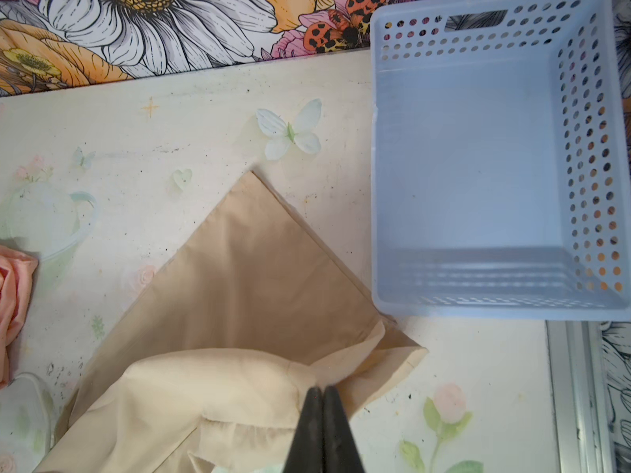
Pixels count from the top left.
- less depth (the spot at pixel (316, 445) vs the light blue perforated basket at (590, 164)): the spot at pixel (316, 445)
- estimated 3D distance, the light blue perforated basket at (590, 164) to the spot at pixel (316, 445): 16.0 in
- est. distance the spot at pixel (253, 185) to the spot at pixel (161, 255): 7.2 in
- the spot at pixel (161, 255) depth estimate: 16.8 in
